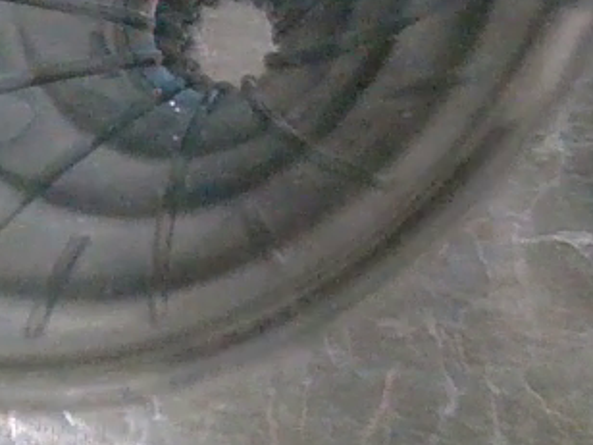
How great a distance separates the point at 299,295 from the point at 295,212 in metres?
0.016

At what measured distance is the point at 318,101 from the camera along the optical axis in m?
0.145

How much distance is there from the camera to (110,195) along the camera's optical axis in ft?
0.494

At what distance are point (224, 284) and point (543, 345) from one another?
62 mm

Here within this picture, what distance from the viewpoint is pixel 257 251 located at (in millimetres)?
145

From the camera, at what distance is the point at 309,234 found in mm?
144

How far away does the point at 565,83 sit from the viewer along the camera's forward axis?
0.138 metres

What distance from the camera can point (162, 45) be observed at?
15.0cm

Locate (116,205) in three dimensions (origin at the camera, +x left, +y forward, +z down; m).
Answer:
(0.035, 0.150, -0.003)

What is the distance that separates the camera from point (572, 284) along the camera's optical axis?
0.446ft

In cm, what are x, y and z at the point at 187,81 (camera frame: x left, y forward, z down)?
(2.1, 14.9, -2.7)

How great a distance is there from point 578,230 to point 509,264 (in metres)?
0.014

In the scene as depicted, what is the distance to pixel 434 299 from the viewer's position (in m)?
0.140

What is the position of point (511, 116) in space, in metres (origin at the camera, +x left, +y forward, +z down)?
(-0.040, 0.139, -0.019)

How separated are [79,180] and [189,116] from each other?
2.5cm

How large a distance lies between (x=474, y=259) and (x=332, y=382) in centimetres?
3.6

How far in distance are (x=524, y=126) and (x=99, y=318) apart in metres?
0.090

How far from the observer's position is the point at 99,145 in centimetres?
15.1
